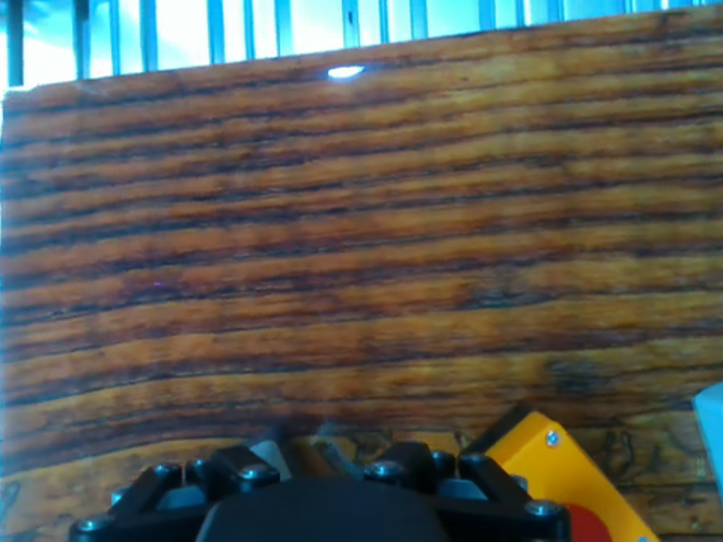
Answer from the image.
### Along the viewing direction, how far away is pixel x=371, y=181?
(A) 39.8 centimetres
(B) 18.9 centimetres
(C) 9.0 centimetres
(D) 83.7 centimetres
A

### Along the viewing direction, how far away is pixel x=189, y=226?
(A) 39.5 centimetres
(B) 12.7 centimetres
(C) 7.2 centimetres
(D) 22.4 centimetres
A

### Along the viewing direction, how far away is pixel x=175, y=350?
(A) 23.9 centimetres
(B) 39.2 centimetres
B

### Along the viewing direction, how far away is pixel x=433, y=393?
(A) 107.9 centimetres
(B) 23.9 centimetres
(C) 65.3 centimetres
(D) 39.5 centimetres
D

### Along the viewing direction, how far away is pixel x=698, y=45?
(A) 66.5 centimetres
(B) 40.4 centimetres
B

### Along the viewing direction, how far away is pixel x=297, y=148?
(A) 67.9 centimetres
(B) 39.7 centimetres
B

